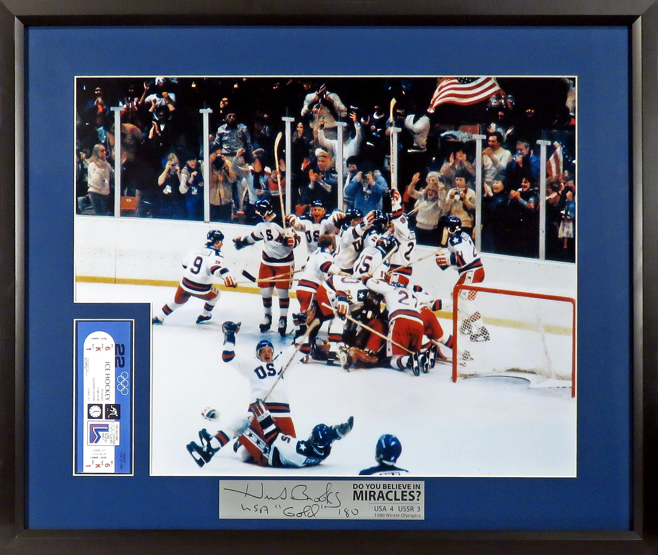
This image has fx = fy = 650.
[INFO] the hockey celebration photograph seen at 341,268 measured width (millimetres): 524
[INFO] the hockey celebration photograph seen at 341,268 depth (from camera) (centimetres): 66.0
